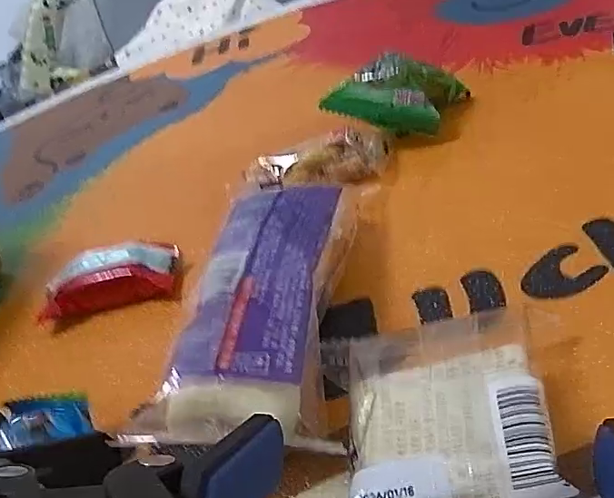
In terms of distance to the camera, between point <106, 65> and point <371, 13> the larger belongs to point <106, 65>.
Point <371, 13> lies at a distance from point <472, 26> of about ten centimetres.
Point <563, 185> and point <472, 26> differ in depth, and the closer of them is point <563, 185>.
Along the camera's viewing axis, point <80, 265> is twenty-nine centimetres out.
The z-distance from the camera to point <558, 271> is twenty-two centimetres.
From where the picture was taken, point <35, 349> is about twenty-nine centimetres away.
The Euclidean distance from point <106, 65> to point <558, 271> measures one hundred seventy-one centimetres.
